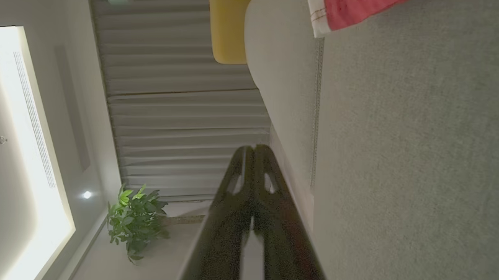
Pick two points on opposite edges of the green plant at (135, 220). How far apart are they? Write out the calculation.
Real size ≈ 70.0 cm
Endpoints: (110, 241), (162, 200)
Apparent size = sqrt((162 - 110)^2 + (241 - 200)^2) = 66 px
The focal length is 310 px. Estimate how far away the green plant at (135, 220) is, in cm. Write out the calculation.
Distance from the camera = focal length * real size / apparent size = 310 * 70.0 / 66 = 328.8 cm
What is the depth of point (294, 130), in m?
0.69
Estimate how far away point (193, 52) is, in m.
3.68
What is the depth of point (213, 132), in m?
4.00
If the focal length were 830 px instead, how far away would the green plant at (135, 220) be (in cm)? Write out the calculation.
Distance from the camera = focal length * real size / apparent size = 830 * 70.0 / 66 = 880.3 cm
